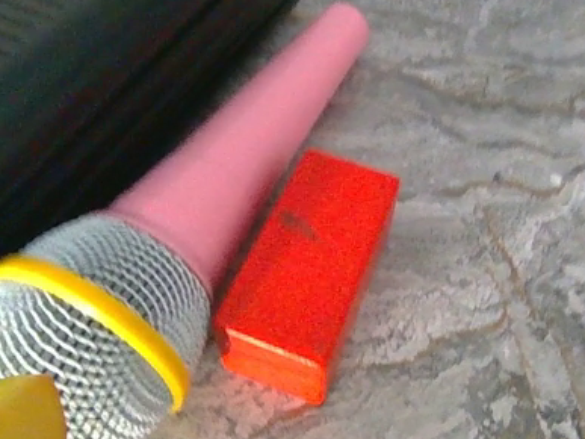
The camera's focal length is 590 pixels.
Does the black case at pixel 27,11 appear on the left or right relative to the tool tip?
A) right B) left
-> B) left
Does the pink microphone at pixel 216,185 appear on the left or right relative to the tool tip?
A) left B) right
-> A) left
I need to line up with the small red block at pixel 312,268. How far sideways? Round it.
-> Left by 1 centimetre
